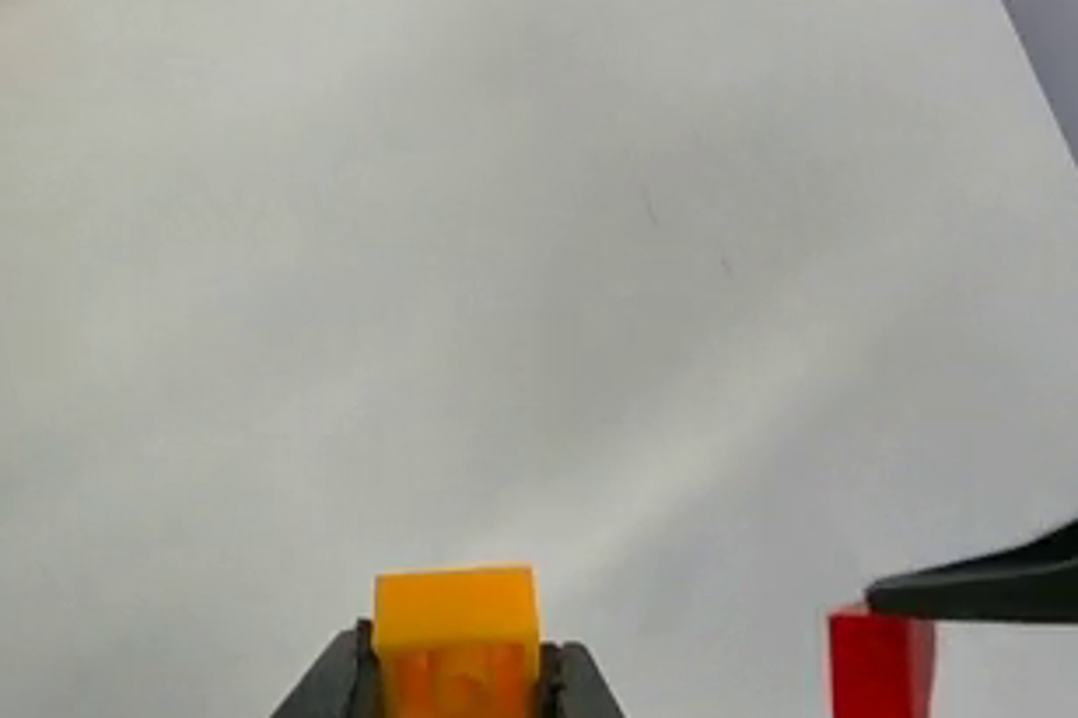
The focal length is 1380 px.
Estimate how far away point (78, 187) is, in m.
0.351
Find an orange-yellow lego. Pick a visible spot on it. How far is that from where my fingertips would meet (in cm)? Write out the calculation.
Where the fingertips would meet: pixel (465, 662), depth ≈ 14.9 cm
Orange-yellow lego: pixel (449, 632), depth ≈ 13.9 cm
Forward = object depth - fingertip depth = 13.9 - 14.9 = -1.0 cm
Right of the fingertips ≈ -0.1 cm
Down from the fingertips ≈ -0.4 cm
Straight-line distance = √(forward² + right² + down²) = √((-1.0)² + (-0.1)² + (-0.4)²) = 1.1 cm
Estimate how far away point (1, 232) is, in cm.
33.6
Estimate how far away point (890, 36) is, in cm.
59.0
